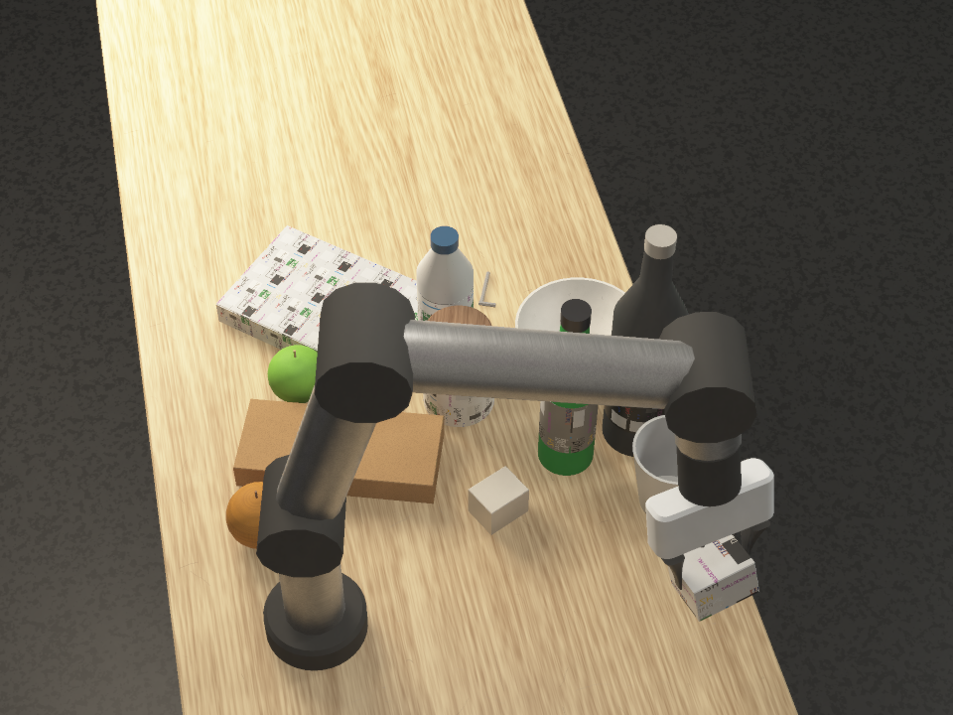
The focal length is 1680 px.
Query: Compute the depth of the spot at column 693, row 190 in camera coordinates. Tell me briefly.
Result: 10.8 ft from the camera.
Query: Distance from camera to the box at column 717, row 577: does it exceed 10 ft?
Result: No.
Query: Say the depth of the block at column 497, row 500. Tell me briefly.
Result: 5.7 ft.
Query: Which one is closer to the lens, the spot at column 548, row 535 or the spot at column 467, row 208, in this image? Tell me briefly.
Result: The spot at column 548, row 535, I think.
